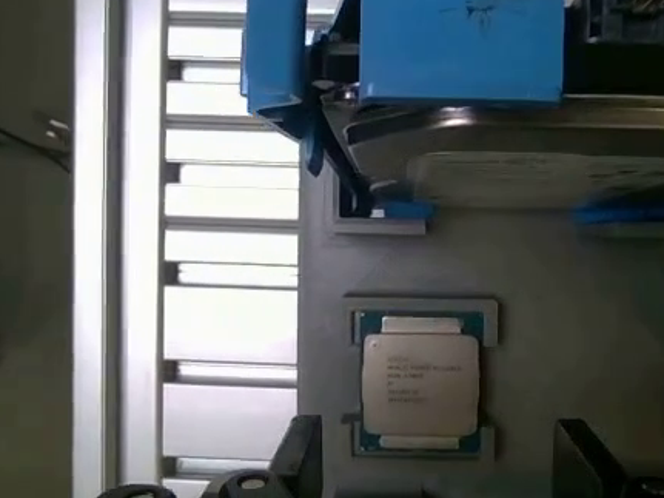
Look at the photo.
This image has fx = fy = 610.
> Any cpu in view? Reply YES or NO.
YES
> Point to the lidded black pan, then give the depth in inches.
I don't see any lidded black pan in this image.
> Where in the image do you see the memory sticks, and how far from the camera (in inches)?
I don't see the memory sticks anywhere in the frame.
